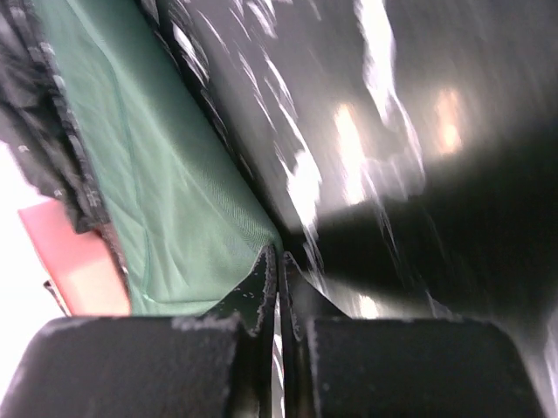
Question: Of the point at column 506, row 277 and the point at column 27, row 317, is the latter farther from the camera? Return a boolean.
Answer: true

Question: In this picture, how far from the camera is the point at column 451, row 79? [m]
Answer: 0.073 m

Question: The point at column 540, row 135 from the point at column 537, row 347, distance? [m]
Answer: 0.052 m

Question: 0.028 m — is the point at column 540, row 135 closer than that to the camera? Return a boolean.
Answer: false

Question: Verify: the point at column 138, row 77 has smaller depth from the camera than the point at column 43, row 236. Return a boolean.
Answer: true

